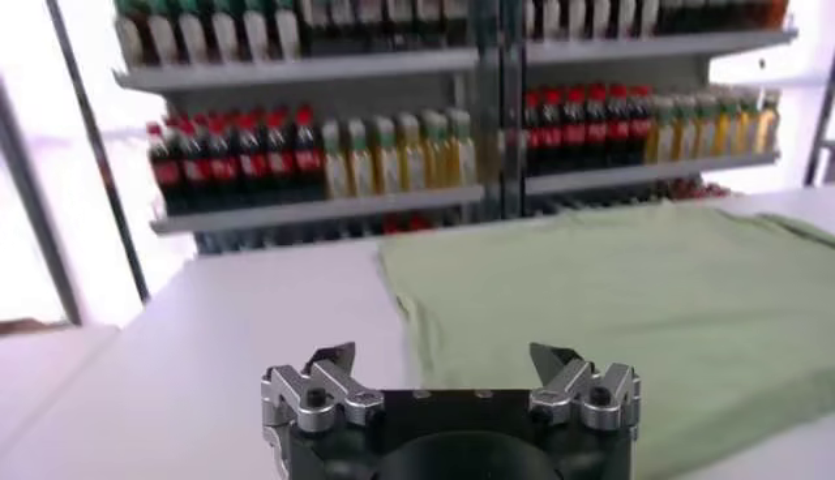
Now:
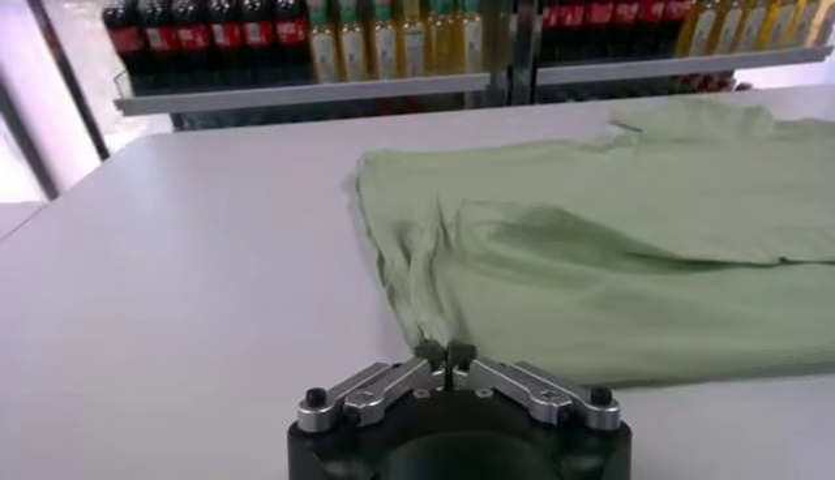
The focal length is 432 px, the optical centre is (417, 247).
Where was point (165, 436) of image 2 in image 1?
out of view
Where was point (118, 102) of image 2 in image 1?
[152, 223]
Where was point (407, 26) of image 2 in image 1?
[409, 150]
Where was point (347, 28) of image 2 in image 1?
[357, 154]
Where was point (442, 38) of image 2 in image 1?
[440, 159]
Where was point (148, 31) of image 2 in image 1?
[185, 164]
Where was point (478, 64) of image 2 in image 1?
[472, 179]
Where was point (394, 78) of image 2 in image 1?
[399, 193]
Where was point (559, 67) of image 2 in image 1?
[544, 178]
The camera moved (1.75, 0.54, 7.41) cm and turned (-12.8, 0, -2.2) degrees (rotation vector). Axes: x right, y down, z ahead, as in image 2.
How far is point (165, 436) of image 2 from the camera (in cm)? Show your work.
In image 1: out of view, so can't triangulate
Estimated depth: about 19.8 cm
